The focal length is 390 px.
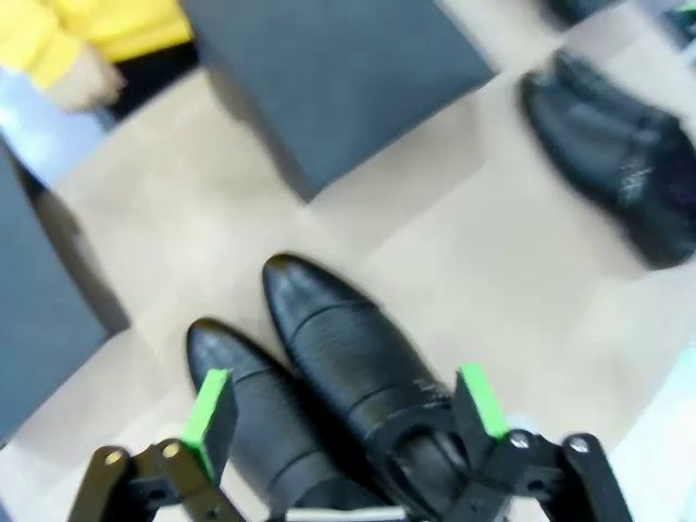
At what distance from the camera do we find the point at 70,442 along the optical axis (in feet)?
0.956

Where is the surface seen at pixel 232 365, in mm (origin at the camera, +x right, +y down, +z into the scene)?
(-85, 73, 277)

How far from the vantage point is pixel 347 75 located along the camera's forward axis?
0.295 metres

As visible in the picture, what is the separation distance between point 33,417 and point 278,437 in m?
0.284

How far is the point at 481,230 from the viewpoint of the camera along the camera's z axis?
35.5 cm

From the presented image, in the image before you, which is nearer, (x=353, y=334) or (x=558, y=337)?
(x=353, y=334)

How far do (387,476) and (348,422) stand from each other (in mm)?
44

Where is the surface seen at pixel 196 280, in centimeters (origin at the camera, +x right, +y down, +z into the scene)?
(-13.4, 1.2, 33.4)

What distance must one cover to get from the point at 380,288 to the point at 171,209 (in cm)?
20.9

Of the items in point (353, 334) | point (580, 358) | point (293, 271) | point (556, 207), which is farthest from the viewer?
point (556, 207)

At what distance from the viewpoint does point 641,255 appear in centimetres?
35.4

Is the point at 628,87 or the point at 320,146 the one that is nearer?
the point at 320,146

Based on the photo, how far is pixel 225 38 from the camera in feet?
0.904

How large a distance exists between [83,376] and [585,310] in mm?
494

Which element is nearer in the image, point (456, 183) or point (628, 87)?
point (456, 183)

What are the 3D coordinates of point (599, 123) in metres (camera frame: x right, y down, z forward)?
(0.256, -0.145, 0.324)

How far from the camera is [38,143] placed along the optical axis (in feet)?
3.396

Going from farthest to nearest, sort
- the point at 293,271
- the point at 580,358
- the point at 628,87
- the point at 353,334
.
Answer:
the point at 628,87 → the point at 580,358 → the point at 293,271 → the point at 353,334

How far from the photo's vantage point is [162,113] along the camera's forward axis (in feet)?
1.216

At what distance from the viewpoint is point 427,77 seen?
0.308m

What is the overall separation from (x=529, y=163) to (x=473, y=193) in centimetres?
7.8

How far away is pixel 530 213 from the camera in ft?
1.184

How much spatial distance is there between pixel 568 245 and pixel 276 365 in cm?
30.1
